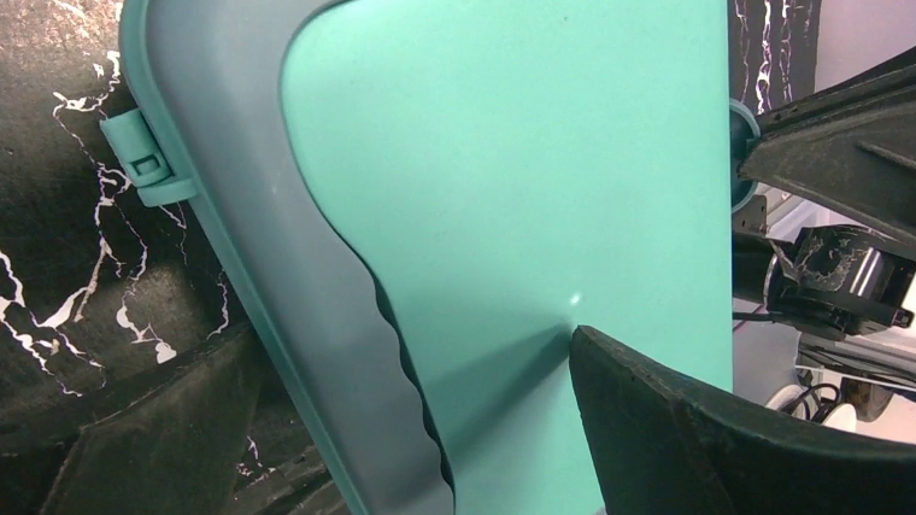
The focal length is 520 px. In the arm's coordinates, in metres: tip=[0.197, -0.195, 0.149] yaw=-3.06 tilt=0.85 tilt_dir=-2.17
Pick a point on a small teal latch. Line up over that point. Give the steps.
Small teal latch: pixel (164, 188)
Where the gripper would land: (414, 333)
Offset right in the picture ≈ -0.063 m
Offset up in the picture ≈ 0.044 m
Picture right, in the arm's axes = (cos(yaw), sin(yaw)) = (cos(-3.06), sin(-3.06)) = (-0.997, -0.082)
Picture up, in the arm's axes = (-sin(yaw), cos(yaw)) = (0.082, -0.997)
Move = offset right × picture right + offset up × picture up = -0.063 × (-0.997, -0.082) + 0.044 × (0.082, -0.997) = (0.066, -0.039) m
New position = tip + move = (0.197, -0.195) + (0.066, -0.039) = (0.263, -0.234) m
Length of the move = √(0.066² + (-0.039)²) = 0.077 m
Lined up to begin with (within 0.02 m)? 0.077 ≥ 0.02, so no
